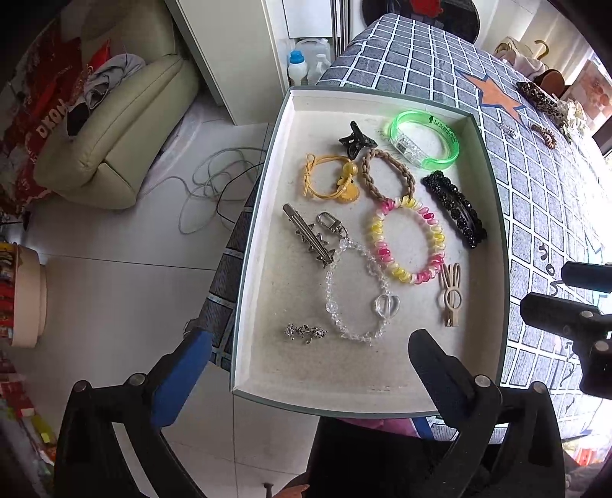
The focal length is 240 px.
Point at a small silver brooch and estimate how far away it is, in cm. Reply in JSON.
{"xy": [306, 331], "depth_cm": 18.4}
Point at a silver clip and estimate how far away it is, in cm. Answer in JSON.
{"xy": [308, 236], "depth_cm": 19.5}
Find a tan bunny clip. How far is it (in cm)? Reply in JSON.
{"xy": [451, 295], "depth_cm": 17.7}
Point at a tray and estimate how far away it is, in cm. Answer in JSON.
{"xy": [267, 344], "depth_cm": 18.6}
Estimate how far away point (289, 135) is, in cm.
23.1
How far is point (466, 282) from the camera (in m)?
0.179
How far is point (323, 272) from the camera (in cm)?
19.3
